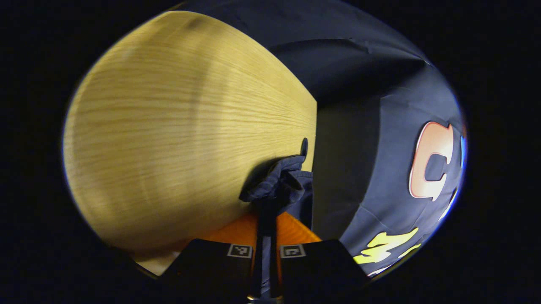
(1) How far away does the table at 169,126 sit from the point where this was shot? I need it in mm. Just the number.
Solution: 51
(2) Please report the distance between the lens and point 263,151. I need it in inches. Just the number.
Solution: 5.3
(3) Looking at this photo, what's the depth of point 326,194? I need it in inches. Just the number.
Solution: 14.0
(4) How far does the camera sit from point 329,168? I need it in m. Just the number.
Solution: 0.346
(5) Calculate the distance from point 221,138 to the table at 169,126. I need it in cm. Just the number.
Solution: 3.7
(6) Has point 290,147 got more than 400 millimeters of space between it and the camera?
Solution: no
